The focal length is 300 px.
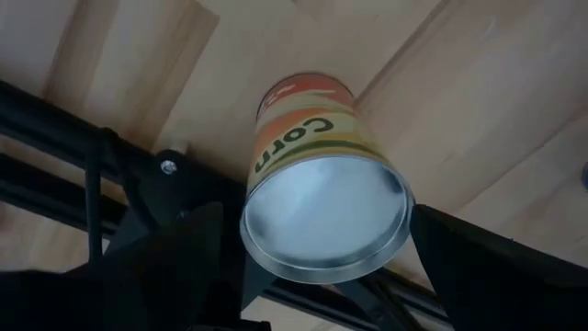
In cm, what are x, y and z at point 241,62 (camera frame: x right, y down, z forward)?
(-3.2, -6.3, 17.6)

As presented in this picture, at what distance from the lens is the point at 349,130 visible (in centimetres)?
11.3

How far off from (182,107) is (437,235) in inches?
6.40

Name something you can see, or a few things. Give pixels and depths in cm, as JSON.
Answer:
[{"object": "yellow-labelled corn can", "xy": [321, 199], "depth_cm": 11.0}]

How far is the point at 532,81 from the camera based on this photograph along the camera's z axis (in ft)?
0.64

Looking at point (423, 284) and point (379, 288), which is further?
point (423, 284)

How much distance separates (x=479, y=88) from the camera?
0.641ft

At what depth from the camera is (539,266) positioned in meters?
0.06

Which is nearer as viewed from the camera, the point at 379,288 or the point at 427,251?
the point at 427,251

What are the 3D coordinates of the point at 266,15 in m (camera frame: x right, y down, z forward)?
(-0.016, -0.084, 0.163)

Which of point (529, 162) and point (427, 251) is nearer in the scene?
point (427, 251)

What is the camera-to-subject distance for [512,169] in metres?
0.23

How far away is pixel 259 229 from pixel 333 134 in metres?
0.04

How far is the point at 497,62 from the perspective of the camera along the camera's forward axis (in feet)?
0.61

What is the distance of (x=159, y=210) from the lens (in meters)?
0.19

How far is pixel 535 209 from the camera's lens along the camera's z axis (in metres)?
0.26

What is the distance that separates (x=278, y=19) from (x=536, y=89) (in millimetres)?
177

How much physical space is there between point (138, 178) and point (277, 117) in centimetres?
10.7
